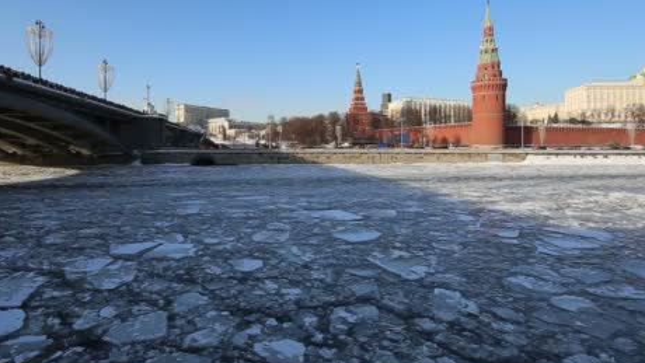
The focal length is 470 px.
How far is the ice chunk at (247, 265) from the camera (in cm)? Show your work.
Endpoints: (232, 265), (263, 265)
True size ≈ 34.5 cm
Size in pixels = 263 - 232 = 31 px
Distance from the camera = focal length * true size / size in pixels = 470 * 34.5 / 31 = 523.1 cm
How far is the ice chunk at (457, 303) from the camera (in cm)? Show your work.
Endpoints: (431, 302), (478, 311)
True size ≈ 40.0 cm
Size in pixels = sqrt((478 - 431)^2 + (311 - 302)^2) = 48 px
Distance from the camera = focal length * true size / size in pixels = 470 * 40.0 / 48 = 391.7 cm
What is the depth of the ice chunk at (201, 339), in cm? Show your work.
Endpoints: (182, 344), (223, 333)
True size ≈ 28.7 cm
Size in pixels = sqrt((223 - 182)^2 + (344 - 333)^2) = 42 px
Distance from the camera = focal length * true size / size in pixels = 470 * 28.7 / 42 = 321.2 cm
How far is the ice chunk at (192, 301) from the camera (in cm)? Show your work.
Endpoints: (173, 310), (207, 297)
True size ≈ 31.1 cm
Size in pixels = sqrt((207 - 173)^2 + (310 - 297)^2) = 36 px
Distance from the camera = focal length * true size / size in pixels = 470 * 31.1 / 36 = 406.0 cm
